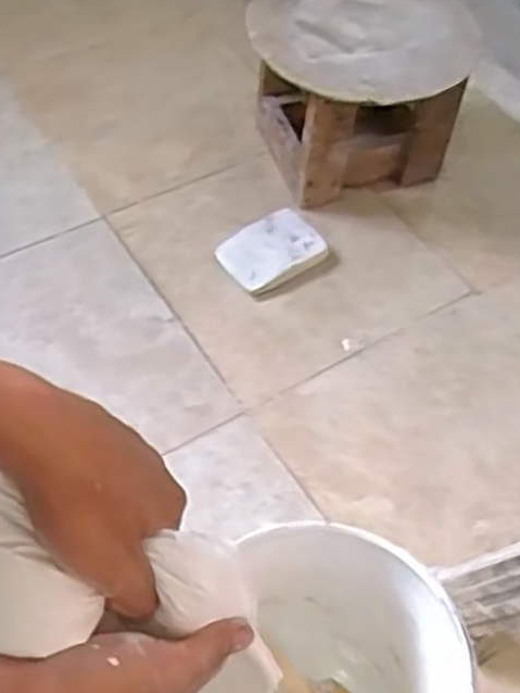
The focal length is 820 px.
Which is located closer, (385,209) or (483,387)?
(483,387)

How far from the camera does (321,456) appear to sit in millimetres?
745

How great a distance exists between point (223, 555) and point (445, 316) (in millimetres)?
530

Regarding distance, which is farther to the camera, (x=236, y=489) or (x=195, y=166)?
(x=195, y=166)

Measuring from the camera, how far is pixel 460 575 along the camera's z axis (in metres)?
0.594

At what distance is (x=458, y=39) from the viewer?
82.6 centimetres

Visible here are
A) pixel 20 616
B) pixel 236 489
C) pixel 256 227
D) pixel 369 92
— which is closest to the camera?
pixel 20 616

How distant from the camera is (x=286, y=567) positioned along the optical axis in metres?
0.556

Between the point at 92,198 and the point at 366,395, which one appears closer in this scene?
the point at 366,395

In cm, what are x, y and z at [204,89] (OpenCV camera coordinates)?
(-6.7, -31.1, 99.9)

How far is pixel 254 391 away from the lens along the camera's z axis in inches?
30.70

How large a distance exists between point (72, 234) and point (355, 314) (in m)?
0.315

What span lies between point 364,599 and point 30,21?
868 mm

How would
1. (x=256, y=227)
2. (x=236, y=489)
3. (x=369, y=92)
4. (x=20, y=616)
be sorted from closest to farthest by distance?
(x=20, y=616) < (x=236, y=489) < (x=369, y=92) < (x=256, y=227)

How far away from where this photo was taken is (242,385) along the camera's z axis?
0.784m

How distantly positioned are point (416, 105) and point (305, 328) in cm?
26.4

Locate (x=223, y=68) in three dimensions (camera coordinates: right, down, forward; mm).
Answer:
(-46, -347, 1033)

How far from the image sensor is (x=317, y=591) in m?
0.589

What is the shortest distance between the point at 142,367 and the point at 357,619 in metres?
0.319

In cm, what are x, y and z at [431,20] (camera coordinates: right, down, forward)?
(17.7, -33.6, 85.3)

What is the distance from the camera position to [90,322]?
808mm

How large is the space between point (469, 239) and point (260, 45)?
30.9 centimetres

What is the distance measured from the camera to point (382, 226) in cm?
92.1
